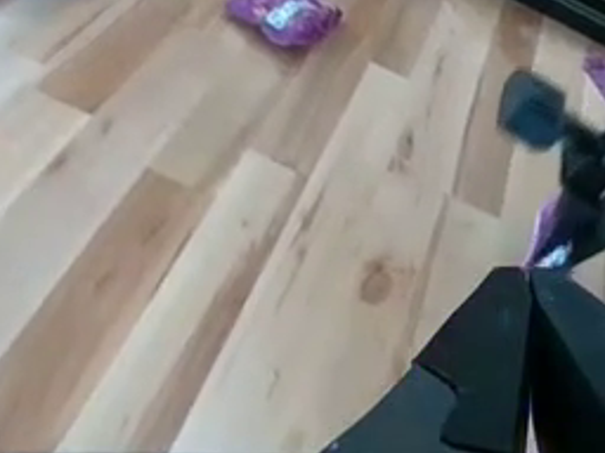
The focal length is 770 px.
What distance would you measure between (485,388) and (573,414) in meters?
0.014

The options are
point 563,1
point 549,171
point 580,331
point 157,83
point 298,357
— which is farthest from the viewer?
point 563,1

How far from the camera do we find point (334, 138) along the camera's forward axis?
540 millimetres

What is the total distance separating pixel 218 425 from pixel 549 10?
536 mm

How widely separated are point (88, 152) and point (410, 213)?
200mm

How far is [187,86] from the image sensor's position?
0.530m

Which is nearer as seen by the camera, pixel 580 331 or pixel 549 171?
pixel 580 331

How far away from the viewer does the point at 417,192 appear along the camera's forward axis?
20.83 inches

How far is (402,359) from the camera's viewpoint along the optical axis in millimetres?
444

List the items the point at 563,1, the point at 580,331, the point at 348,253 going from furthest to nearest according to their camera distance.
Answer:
the point at 563,1 > the point at 348,253 > the point at 580,331

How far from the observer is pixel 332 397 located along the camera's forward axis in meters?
0.419

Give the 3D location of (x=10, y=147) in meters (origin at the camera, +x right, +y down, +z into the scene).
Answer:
(-0.157, -0.045, 0.463)

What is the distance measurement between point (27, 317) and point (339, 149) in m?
0.222

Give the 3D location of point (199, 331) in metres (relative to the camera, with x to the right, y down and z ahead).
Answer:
(-0.051, 0.054, 0.423)

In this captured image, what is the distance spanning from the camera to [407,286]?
0.477m

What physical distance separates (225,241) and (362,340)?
98 mm

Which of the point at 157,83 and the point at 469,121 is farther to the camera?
the point at 469,121

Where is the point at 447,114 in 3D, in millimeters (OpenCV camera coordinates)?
(114, -88, 590)

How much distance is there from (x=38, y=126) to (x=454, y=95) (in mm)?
304

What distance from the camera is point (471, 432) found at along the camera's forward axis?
2.40 inches

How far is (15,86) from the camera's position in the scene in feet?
1.608

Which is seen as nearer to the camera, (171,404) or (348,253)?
(171,404)

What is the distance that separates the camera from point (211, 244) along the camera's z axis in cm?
45.9
